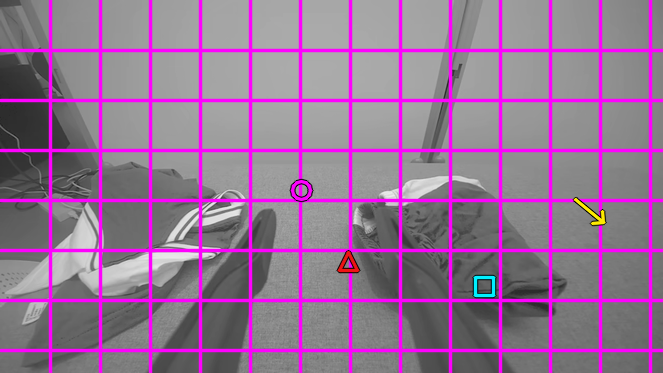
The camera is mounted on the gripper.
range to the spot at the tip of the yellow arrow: 322 millimeters.
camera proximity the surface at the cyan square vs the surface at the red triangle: The surface at the cyan square.
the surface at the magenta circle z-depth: 388 millimeters.
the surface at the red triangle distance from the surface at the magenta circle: 157 millimeters.
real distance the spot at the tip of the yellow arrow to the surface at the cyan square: 280 millimeters.
